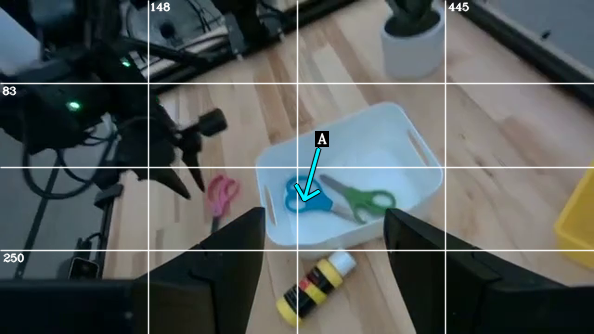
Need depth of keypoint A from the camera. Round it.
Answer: About 42 centimeters.
